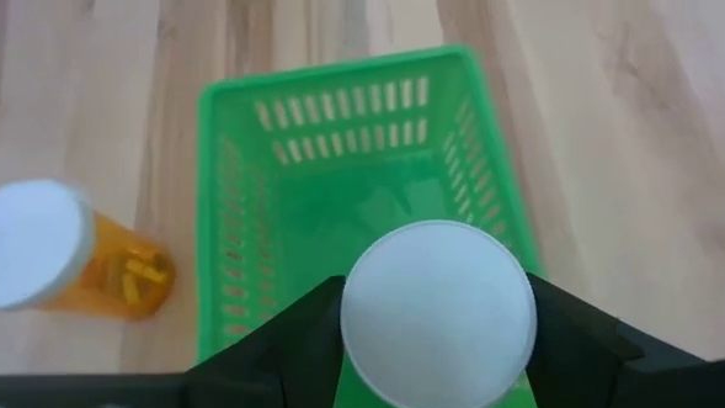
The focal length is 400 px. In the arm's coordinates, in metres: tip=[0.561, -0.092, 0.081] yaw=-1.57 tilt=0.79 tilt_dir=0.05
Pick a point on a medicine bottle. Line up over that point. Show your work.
Medicine bottle: at (440, 316)
Going straight down, the gripper lands at: (425, 293)
Gap right in the picture ≈ 0.002 m
Gap up in the picture ≈ -0.010 m
Picture right, in the arm's axes = (cos(yaw), sin(yaw)) = (cos(-1.57), sin(-1.57)) = (0.001, -1.000)
Picture up, in the arm's axes = (-sin(yaw), cos(yaw)) = (1.000, 0.001)
Move = gap right × picture right + gap up × picture up = 0.002 × (0.001, -1.000) + (-0.010) × (1.000, 0.001) = (-0.010, -0.002) m
New position = tip + move = (0.561, -0.092) + (-0.010, -0.002) = (0.551, -0.094) m
Distance to move = √((-0.010)² + (-0.002)²) = 0.010 m
Lined up before moving (within 0.02 m)? 0.010 < 0.02, so yes
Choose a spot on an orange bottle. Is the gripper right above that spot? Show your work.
Orange bottle: at (62, 260)
Going straight down, the gripper lands at: (425, 293)
Gap right in the picture ≈ -0.112 m
Gap up in the picture ≈ 0.012 m
Picture right, in the arm's axes = (cos(yaw), sin(yaw)) = (cos(-1.57), sin(-1.57)) = (0.001, -1.000)
Picture up, in the arm's axes = (-sin(yaw), cos(yaw)) = (1.000, 0.001)
Move = gap right × picture right + gap up × picture up = -0.112 × (0.001, -1.000) + 0.012 × (1.000, 0.001) = (0.012, 0.112) m
New position = tip + move = (0.561, -0.092) + (0.012, 0.112) = (0.573, 0.020) m
Distance to move = √(0.012² + 0.112²) = 0.113 m
Lined up (within 0.02 m)? 0.113 ≥ 0.02, so no
